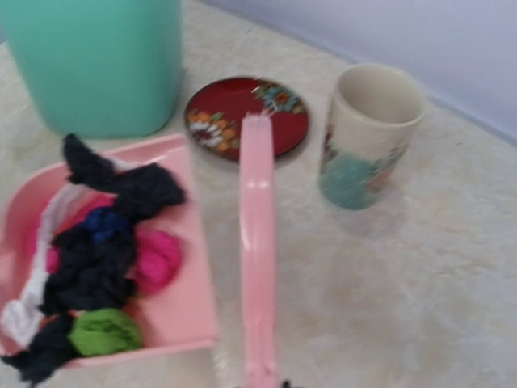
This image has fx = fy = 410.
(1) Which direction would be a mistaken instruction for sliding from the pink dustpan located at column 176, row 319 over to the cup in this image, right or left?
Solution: left
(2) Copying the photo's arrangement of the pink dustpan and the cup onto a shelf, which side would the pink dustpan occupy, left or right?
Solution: left
